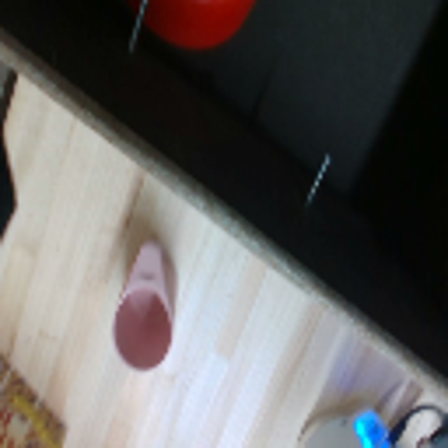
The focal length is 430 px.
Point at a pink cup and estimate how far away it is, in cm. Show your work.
Position in the image: (145, 320)
Endpoints: (120, 306), (169, 306)
Apparent size = 169 - 120 = 49 px
Actual size ≈ 6.6 cm
Distance from the camera = focal length * actual size / apparent size = 430 * 6.6 / 49 = 57.9 cm
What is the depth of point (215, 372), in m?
0.654
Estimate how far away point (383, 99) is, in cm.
36.5
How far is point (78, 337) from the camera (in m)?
0.643
